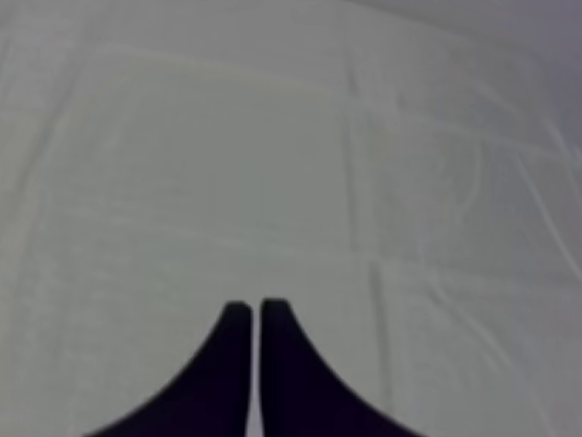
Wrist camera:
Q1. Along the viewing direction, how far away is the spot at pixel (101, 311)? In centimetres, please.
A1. Around 28.8 cm.

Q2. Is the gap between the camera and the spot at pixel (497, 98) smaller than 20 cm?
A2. Nope.

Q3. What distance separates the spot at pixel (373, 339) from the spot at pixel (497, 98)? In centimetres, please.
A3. Around 35.5 cm.

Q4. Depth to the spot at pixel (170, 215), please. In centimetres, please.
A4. Around 34.7 cm.

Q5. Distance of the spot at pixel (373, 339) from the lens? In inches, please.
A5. Around 12.6 in.

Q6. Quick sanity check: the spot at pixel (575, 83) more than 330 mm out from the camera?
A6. Yep.

